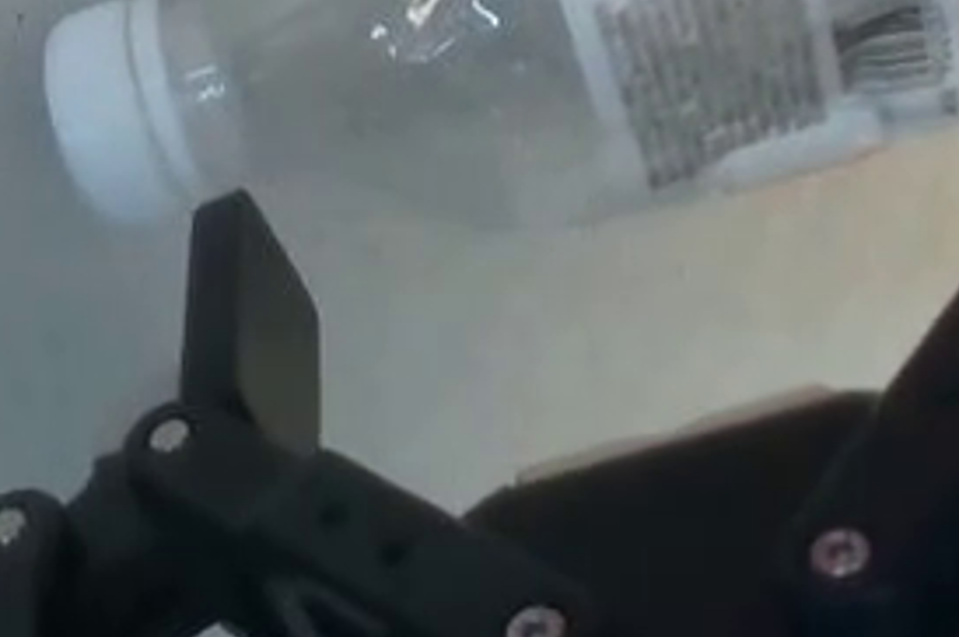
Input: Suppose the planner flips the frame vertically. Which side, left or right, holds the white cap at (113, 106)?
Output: left
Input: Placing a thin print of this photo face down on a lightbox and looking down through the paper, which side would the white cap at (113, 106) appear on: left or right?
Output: right
